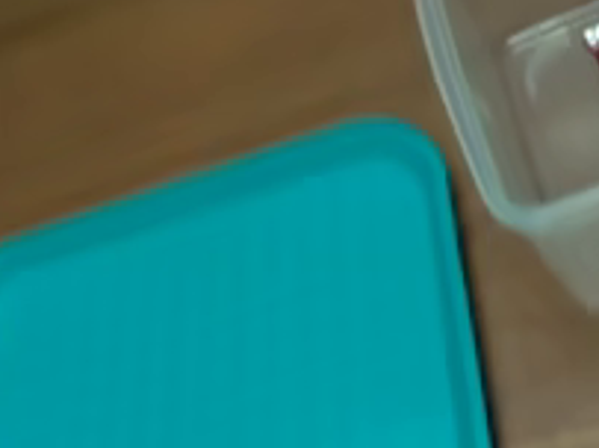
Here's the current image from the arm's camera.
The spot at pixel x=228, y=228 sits 501 millimetres from the camera.
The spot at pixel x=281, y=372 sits 440 millimetres from the camera.
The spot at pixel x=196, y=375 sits 463 millimetres from the camera.
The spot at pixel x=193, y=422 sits 450 millimetres from the camera.
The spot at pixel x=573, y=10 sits 464 millimetres from the camera.
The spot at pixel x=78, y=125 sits 614 millimetres from the camera.
